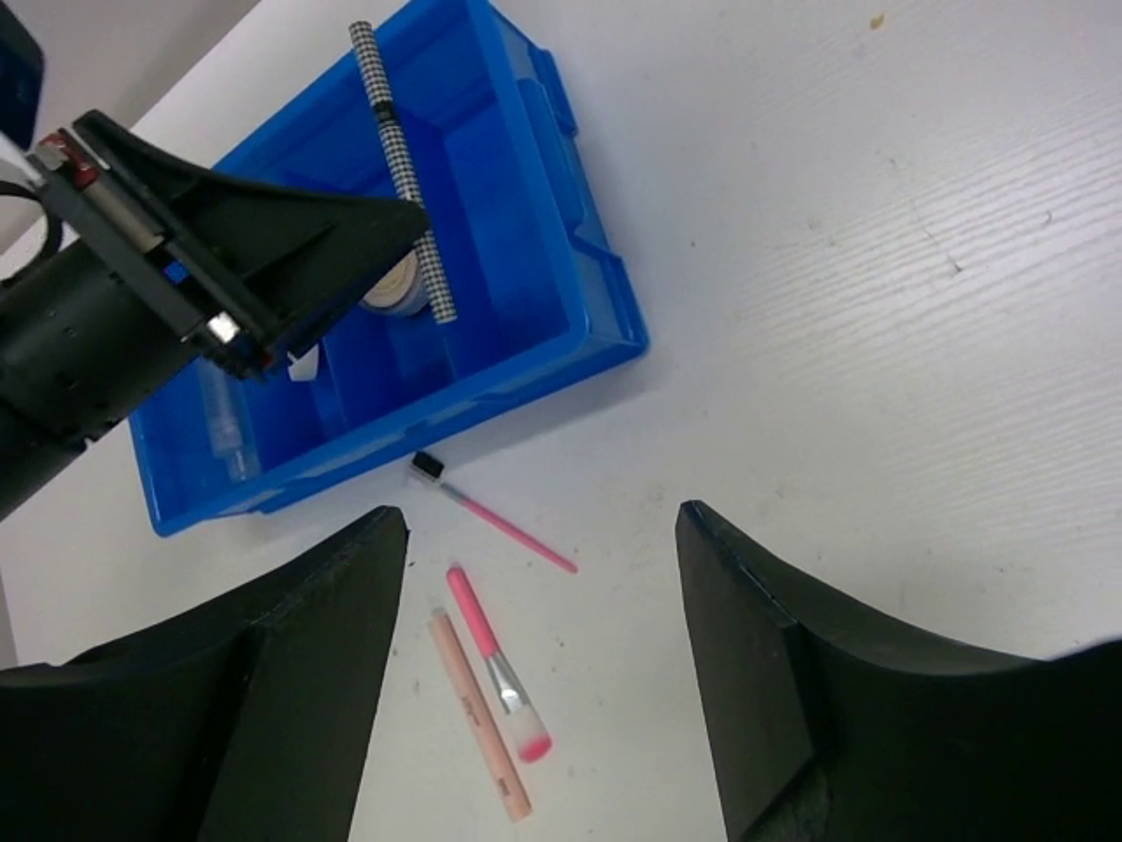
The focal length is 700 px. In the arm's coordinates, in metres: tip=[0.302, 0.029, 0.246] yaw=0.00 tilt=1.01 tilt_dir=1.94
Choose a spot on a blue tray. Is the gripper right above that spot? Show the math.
Blue tray: at (539, 285)
Where the gripper would land: (780, 475)
Offset right in the picture ≈ -0.131 m
Offset up in the picture ≈ 0.110 m
Picture right, in the arm's axes = (cos(yaw), sin(yaw)) = (cos(0.00), sin(0.00)) = (1.000, 0.000)
Picture up, in the arm's axes = (-sin(yaw), cos(yaw)) = (0.000, 1.000)
Move = offset right × picture right + offset up × picture up = -0.131 × (1.000, 0.000) + 0.110 × (0.000, 1.000) = (-0.131, 0.110) m
New position = tip + move = (0.302, 0.029) + (-0.131, 0.110) = (0.171, 0.139) m
Length of the move = √((-0.131)² + 0.110²) = 0.171 m
Lined up (within 0.02 m)? 0.171 ≥ 0.02, so no
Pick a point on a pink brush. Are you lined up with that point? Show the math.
Pink brush: at (532, 737)
Where the gripper would land: (780, 475)
Offset right in the picture ≈ -0.150 m
Offset up in the picture ≈ -0.157 m
Picture right, in the arm's axes = (cos(yaw), sin(yaw)) = (cos(0.00), sin(0.00)) = (1.000, 0.000)
Picture up, in the arm's axes = (-sin(yaw), cos(yaw)) = (0.000, 1.000)
Move = offset right × picture right + offset up × picture up = -0.150 × (1.000, 0.000) + (-0.157) × (0.000, 1.000) = (-0.150, -0.157) m
New position = tip + move = (0.302, 0.029) + (-0.150, -0.157) = (0.152, -0.128) m
Length of the move = √((-0.150)² + (-0.157)²) = 0.217 m
Lined up (within 0.02 m)? 0.217 ≥ 0.02, so no
